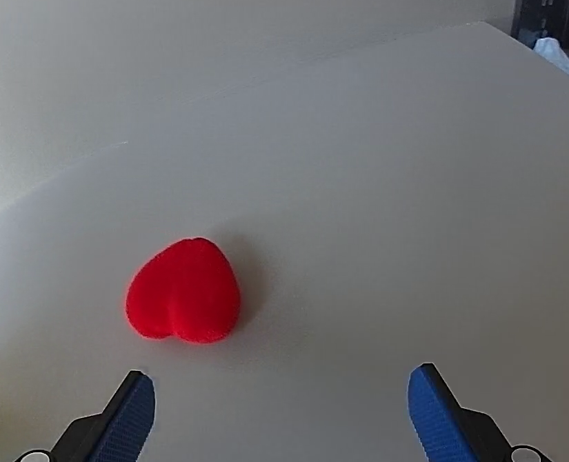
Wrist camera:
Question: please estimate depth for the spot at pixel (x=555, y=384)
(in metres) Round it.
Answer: Measured from the camera, the spot at pixel (x=555, y=384) is 0.14 m away.

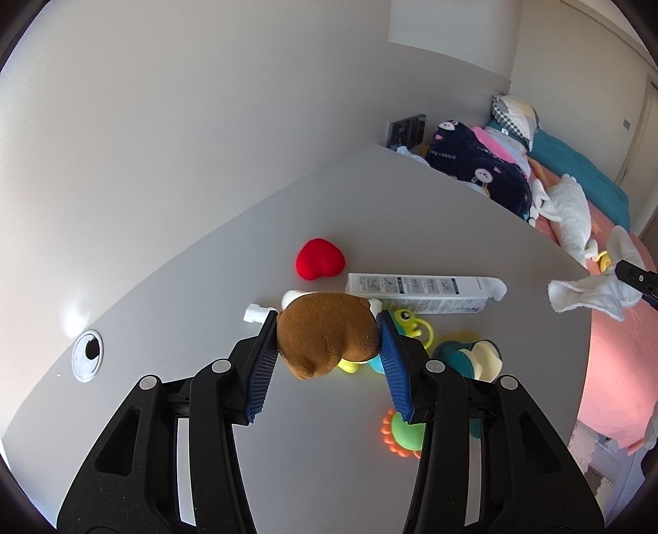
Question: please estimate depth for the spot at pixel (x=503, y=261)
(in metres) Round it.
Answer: Measured from the camera, the spot at pixel (x=503, y=261) is 0.28 m away.

